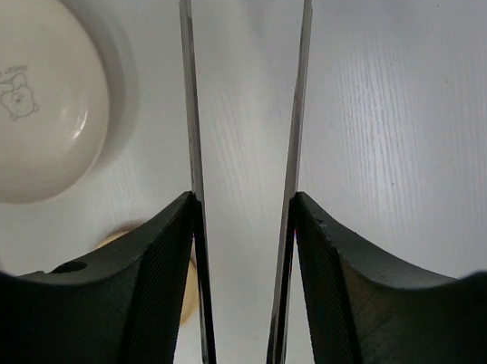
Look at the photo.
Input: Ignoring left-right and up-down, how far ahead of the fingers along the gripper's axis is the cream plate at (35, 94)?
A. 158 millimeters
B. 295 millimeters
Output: A
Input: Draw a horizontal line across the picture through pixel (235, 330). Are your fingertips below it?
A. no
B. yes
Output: A
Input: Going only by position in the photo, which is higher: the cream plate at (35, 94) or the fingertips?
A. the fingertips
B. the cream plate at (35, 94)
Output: B
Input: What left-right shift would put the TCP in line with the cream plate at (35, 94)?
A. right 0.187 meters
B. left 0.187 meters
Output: B
